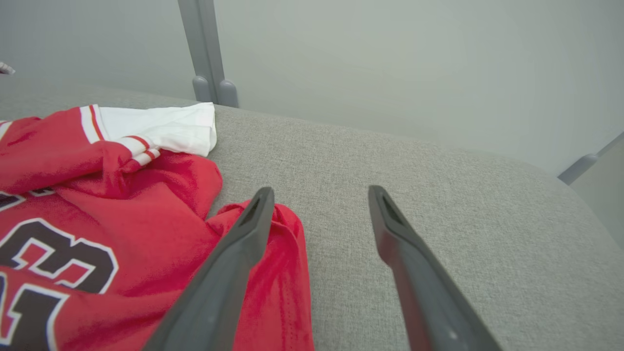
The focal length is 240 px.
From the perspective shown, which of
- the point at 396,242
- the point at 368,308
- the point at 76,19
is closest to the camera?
the point at 396,242

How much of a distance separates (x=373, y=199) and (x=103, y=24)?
0.708 meters

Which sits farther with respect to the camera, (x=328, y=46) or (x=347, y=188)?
(x=328, y=46)

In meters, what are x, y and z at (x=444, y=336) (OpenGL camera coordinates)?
(0.030, -0.037, -0.053)

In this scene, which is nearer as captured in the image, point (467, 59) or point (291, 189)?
point (291, 189)

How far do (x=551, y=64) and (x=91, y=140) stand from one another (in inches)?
29.69

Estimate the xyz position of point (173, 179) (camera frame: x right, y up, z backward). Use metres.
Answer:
(-0.108, -0.004, -0.186)

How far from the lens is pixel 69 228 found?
0.159 meters

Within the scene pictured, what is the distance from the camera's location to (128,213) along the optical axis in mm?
147

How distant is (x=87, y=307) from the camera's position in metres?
0.117

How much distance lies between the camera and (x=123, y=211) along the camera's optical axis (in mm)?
147

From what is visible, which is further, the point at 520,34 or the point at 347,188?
the point at 520,34

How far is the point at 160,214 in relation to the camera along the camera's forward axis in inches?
5.85

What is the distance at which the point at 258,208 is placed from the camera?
3.74 inches

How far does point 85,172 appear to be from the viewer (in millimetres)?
162

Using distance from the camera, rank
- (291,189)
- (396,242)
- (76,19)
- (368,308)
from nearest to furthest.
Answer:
(396,242) < (368,308) < (291,189) < (76,19)

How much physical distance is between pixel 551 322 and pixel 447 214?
0.107 meters

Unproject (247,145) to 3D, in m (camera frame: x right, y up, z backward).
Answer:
(-0.069, 0.030, -0.257)

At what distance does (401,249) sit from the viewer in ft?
0.248

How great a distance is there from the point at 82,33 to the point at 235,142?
1.907ft

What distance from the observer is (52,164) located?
155 millimetres

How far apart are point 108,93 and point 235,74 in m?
0.285

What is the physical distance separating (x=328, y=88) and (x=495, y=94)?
366 mm
